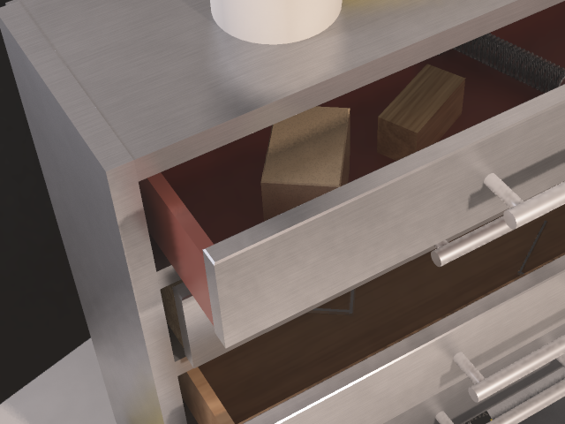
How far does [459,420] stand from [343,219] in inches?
12.91

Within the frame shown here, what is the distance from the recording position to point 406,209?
549mm

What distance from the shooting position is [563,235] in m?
0.81

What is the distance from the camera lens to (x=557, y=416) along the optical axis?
902 mm

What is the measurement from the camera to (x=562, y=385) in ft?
2.55

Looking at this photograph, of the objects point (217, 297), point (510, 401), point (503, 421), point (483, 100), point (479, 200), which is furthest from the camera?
point (510, 401)

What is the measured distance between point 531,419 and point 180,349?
38.6 cm

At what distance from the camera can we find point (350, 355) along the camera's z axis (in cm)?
74.5

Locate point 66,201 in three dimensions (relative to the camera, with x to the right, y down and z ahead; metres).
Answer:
(-0.138, -0.006, 0.668)

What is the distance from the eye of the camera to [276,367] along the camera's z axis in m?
0.74

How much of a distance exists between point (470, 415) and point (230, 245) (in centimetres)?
37.1

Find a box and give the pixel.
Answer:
(305, 158)

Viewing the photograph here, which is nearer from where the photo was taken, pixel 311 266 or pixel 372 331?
pixel 311 266

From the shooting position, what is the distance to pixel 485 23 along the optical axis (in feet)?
1.96

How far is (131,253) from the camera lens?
562 mm

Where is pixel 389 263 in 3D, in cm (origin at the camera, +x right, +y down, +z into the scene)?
(5.9, 2.8, 57.3)

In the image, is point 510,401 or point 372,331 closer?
point 372,331

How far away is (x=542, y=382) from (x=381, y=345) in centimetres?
24.4
